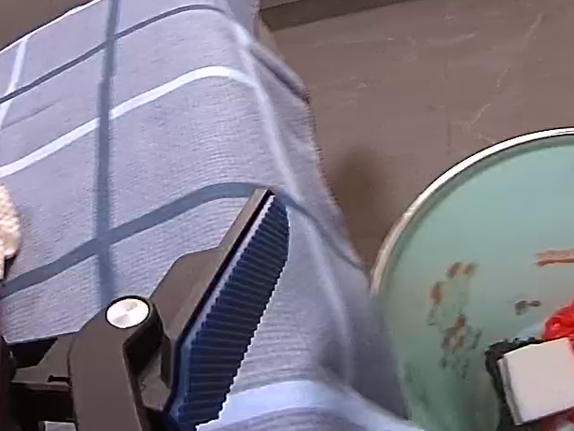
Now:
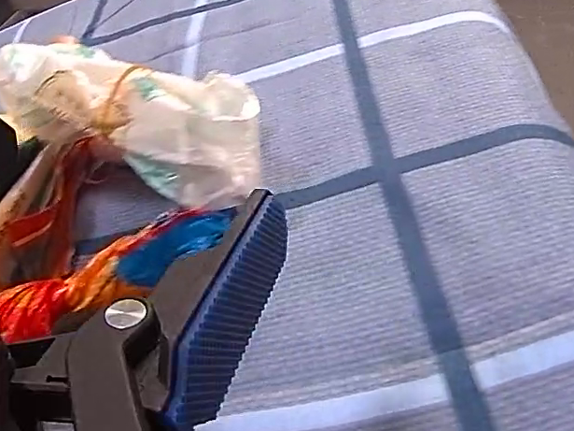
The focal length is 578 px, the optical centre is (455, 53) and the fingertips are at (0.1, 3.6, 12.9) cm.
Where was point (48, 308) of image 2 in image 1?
out of view
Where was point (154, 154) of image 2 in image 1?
out of view
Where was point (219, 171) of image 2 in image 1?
out of view
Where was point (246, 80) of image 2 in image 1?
[23, 165]
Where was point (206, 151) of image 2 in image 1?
out of view
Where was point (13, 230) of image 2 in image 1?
out of view
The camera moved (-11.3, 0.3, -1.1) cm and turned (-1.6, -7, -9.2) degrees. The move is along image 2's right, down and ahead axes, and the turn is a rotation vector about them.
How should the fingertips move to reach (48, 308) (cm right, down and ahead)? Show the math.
Match in image 1: out of view, so can't triangulate
Depth by eye: about 17.2 cm
Right of the camera: about -16.4 cm
Down from the camera: about 10.3 cm
Offset = (right, down, depth) - fingertips = (-16.4, 10.3, 17.2) - (0.1, 3.6, 12.9) = (-16.5, 6.7, 4.3) cm
Between the fingers? no
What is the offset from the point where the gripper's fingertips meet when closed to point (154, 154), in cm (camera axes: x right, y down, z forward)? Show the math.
Match in image 1: out of view, so can't triangulate
Depth by eye: about 20.5 cm
Right of the camera: about -12.0 cm
Down from the camera: about 4.0 cm
Offset = (right, down, depth) - fingertips = (-12.0, 4.0, 20.5) - (0.1, 3.6, 12.9) = (-12.1, 0.4, 7.6) cm
Between the fingers? no
